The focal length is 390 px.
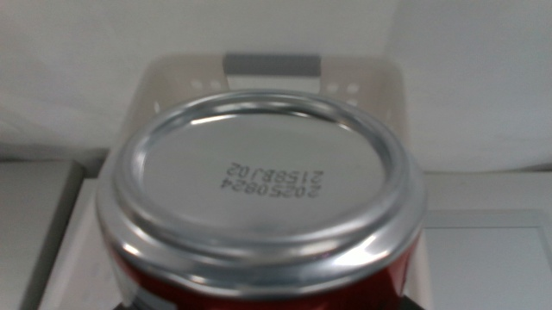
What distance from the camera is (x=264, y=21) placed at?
254 millimetres

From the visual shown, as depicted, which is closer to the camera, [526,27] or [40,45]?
[526,27]

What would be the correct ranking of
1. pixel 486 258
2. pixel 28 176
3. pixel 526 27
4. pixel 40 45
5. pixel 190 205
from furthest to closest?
pixel 28 176, pixel 486 258, pixel 40 45, pixel 526 27, pixel 190 205

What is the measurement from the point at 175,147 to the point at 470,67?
0.213 m

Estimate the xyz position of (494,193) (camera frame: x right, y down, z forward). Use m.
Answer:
(0.210, 0.037, 0.377)

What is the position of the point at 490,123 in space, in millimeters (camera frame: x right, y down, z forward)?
(172, -25, 315)

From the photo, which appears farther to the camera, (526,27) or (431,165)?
(431,165)

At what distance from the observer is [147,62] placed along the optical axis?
11.47 inches

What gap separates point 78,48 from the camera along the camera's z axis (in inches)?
11.33

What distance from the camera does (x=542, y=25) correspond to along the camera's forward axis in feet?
0.745

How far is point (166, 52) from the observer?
0.282 metres

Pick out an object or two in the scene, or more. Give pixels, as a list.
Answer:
- red can (260, 194)

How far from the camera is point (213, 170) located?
0.129 meters

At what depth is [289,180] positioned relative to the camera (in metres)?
0.128

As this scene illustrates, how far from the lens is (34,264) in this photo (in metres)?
0.403

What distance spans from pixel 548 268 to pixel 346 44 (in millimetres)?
277

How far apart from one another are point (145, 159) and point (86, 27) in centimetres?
18.5

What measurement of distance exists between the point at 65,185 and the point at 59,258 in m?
0.080
